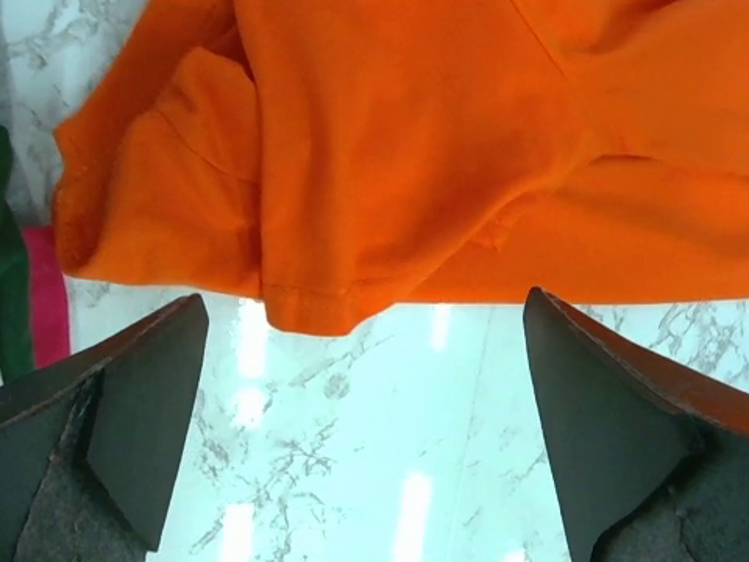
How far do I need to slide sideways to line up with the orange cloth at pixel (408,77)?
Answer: That's 1.7 cm right.
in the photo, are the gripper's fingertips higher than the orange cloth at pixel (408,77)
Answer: No.
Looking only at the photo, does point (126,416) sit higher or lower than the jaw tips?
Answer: Point (126,416) is lower in the photo.
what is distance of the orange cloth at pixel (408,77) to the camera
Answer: It's 23.5 cm away.
